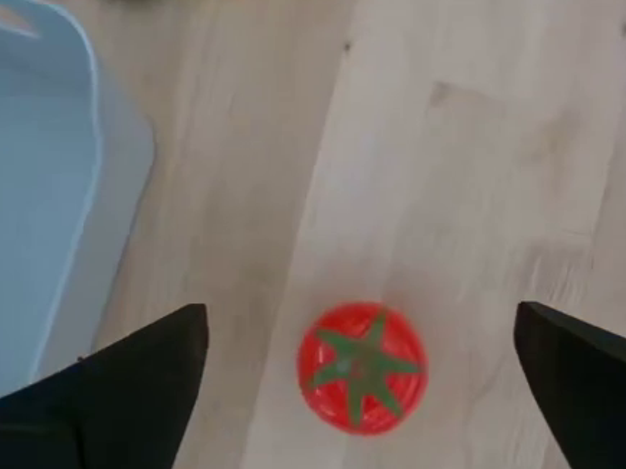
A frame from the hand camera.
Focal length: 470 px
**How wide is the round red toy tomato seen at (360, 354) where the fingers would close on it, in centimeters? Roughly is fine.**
5 centimeters

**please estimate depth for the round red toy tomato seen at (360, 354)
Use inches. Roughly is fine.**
7 inches

